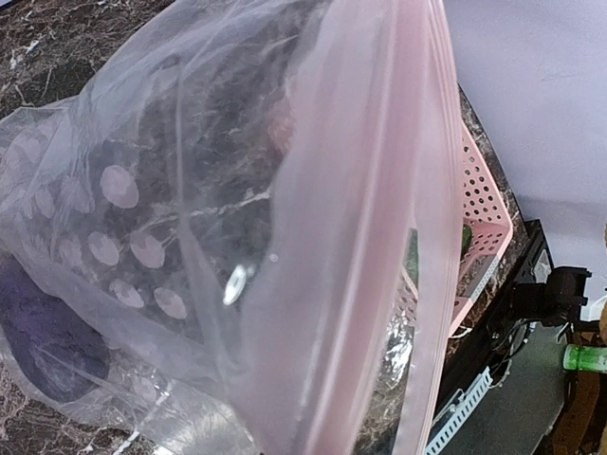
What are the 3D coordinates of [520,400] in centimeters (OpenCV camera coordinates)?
(45.1, 34.4, 48.1)

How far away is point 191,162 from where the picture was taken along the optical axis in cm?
28.3

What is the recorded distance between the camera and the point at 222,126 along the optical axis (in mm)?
289

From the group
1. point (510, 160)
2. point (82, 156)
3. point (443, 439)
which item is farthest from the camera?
point (510, 160)

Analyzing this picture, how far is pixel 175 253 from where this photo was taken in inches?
10.54

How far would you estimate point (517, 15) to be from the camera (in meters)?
0.390

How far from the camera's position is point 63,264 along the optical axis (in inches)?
9.42

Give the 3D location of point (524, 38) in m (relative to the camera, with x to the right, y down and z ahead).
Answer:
(0.404, -0.337, 0.407)

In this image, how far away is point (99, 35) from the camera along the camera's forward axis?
0.269 meters

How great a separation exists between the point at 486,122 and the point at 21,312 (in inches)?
30.76

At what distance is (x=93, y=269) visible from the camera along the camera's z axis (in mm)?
250

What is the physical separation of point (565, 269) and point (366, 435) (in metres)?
0.387

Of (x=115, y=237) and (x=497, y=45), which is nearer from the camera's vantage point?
(x=115, y=237)

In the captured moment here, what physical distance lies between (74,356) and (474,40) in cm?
75.9

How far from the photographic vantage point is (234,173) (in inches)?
11.13

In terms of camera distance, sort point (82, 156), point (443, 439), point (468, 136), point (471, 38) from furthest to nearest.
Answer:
point (471, 38) > point (443, 439) > point (468, 136) > point (82, 156)

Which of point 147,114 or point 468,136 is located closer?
point 147,114

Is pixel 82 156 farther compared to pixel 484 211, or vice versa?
pixel 484 211

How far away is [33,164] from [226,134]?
194mm

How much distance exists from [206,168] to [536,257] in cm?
64.4

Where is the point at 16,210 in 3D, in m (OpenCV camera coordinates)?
(-0.254, -0.016, 0.221)

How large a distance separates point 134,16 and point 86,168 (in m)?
0.190

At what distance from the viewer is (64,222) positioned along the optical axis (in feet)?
0.802
